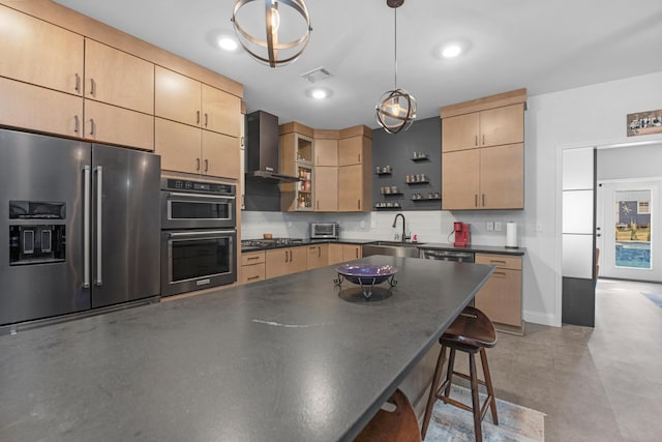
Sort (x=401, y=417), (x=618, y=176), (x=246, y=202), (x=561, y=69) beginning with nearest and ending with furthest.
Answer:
1. (x=401, y=417)
2. (x=561, y=69)
3. (x=246, y=202)
4. (x=618, y=176)

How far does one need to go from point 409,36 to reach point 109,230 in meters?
2.67

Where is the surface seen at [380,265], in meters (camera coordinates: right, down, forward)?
(0.31, 0.28, 1.91)

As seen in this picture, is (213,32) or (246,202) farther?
(246,202)

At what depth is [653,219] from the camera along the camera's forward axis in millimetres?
5812

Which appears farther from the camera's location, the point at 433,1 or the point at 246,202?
the point at 246,202

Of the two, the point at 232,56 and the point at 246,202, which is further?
the point at 246,202

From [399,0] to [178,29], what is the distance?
5.40 feet

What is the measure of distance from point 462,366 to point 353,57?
284cm

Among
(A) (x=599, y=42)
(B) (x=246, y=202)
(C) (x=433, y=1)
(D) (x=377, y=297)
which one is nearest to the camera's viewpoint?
(D) (x=377, y=297)

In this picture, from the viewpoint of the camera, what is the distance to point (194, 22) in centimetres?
224

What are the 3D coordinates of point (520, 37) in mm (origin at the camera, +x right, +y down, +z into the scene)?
(1503, -1450, 2420)

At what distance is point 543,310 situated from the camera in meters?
3.58

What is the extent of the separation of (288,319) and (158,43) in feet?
8.64

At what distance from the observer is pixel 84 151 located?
6.75 ft

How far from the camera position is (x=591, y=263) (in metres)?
3.46

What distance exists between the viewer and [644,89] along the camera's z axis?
122 inches

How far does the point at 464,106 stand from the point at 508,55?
1057mm

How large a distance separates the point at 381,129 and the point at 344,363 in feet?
14.8

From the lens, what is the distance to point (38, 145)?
1889 millimetres

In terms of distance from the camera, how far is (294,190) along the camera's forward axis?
15.0 ft

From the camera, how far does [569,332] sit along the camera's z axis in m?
3.30

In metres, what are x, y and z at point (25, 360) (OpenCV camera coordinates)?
(-0.75, 0.34, 0.75)
